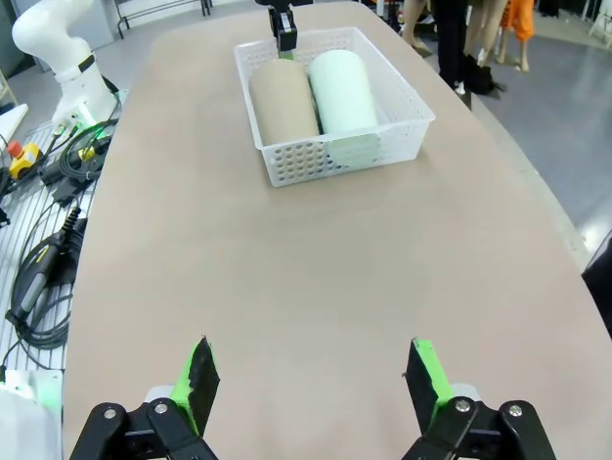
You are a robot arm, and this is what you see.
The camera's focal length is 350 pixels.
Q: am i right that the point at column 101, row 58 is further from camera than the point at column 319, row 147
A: Yes.
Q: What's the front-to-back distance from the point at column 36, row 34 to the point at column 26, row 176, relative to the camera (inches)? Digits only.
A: 6.6
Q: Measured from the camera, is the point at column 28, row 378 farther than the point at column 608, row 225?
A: No.
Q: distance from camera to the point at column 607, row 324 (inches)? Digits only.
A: 22.6
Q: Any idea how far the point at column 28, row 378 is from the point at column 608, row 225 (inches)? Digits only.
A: 88.5
